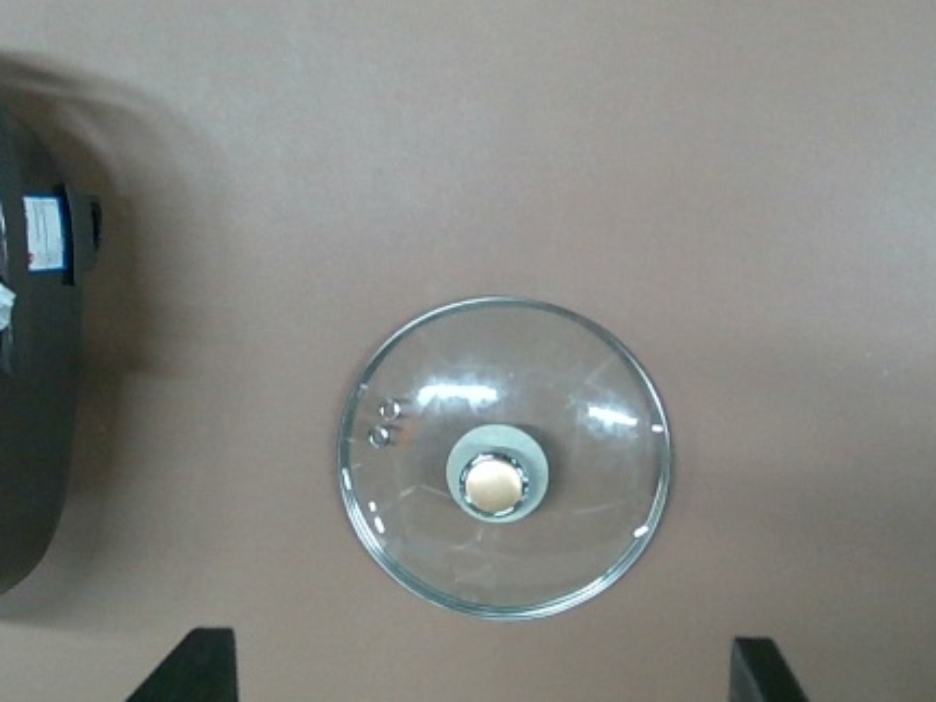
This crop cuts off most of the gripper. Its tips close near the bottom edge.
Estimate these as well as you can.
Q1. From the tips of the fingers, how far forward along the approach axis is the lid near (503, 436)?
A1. ~416 millimeters

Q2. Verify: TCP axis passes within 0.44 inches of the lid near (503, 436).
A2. no

